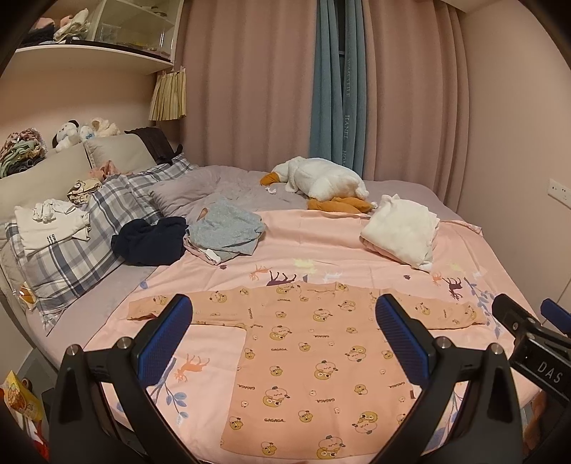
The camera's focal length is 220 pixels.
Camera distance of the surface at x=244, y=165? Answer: roughly 147.3 centimetres
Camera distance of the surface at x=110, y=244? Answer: roughly 56.3 centimetres
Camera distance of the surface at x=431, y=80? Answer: roughly 98.4 centimetres
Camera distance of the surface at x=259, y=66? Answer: roughly 114.5 centimetres
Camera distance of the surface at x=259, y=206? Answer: roughly 95.7 centimetres
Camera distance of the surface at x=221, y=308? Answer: roughly 49.1 centimetres
